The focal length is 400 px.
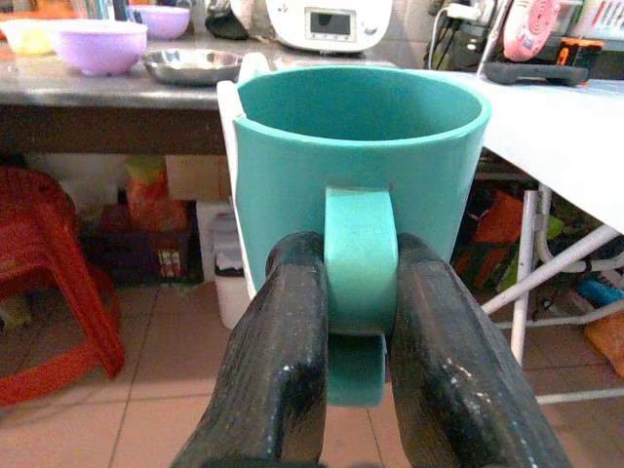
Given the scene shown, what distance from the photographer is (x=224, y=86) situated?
12.3 cm

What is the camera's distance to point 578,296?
4.017 ft

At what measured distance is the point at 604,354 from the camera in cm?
108.2

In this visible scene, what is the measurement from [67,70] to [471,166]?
2.276 ft

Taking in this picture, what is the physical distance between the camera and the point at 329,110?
15.0 cm

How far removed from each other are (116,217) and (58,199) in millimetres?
419

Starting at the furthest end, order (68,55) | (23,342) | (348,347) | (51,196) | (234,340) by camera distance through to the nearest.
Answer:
(23,342) → (51,196) → (68,55) → (348,347) → (234,340)

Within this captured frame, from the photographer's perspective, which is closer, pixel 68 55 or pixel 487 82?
pixel 68 55

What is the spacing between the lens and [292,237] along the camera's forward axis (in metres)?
0.089

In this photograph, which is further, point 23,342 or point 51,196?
point 23,342

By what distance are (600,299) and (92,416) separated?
4.518 feet

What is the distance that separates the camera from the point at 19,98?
50.8 cm

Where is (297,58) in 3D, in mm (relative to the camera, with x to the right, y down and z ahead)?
(-29, -371, 858)

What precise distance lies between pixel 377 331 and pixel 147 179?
1.171 metres

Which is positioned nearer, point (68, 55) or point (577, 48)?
point (68, 55)

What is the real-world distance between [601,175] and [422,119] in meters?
0.383

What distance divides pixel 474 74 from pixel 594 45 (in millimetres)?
239

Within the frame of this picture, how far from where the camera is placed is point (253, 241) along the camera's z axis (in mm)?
118

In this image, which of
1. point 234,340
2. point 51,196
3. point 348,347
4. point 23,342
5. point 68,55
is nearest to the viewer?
point 234,340

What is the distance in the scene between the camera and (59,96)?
51.3cm

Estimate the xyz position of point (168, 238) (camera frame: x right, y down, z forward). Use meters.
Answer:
(-0.430, 0.027, 1.192)

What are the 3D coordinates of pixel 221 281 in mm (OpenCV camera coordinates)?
(-227, 131, 1007)

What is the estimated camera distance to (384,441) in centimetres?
87.5
